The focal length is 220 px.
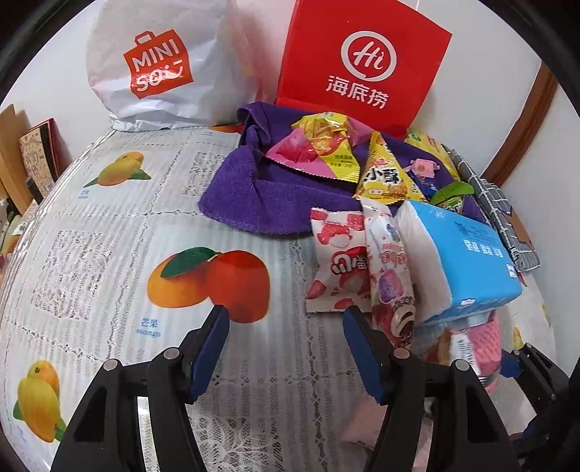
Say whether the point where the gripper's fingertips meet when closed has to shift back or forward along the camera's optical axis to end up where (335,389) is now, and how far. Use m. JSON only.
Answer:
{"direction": "back", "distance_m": 0.018}

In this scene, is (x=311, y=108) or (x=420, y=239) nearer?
(x=420, y=239)

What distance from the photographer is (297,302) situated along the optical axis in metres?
0.14

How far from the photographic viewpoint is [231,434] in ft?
0.28

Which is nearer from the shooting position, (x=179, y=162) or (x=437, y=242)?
(x=437, y=242)

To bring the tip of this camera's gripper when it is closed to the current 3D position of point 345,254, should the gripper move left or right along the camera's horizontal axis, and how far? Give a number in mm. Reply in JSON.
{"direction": "right", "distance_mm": 39}

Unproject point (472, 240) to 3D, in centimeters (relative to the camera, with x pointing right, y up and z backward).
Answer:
(14.8, 0.9, -13.1)

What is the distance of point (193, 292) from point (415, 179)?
301mm

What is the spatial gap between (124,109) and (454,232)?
408 mm

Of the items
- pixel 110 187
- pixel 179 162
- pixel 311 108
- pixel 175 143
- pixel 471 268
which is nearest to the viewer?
pixel 471 268

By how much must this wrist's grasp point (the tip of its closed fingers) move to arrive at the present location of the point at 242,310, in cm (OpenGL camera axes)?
(-2.6, -0.1, -0.2)

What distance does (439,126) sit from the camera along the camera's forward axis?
1.242 feet

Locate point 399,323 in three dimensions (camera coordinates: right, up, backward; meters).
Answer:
(0.068, -0.043, -0.116)

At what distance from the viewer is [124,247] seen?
13.7 cm

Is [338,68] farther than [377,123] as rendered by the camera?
No

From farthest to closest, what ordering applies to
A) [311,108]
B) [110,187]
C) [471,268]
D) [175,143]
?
1. [311,108]
2. [175,143]
3. [110,187]
4. [471,268]

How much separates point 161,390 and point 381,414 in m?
0.13

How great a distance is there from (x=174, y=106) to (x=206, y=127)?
0.06 metres

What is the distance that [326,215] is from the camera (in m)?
0.16

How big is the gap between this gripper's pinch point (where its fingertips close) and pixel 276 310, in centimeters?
0.9

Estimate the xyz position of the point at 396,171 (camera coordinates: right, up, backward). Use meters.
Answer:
(0.092, 0.067, -0.162)

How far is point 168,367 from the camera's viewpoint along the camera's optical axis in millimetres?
64

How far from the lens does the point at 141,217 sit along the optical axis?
0.16 metres

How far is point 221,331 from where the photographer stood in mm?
102

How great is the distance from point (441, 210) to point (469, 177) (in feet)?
1.09

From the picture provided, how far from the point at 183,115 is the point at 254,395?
327 millimetres

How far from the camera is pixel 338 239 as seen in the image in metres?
0.15
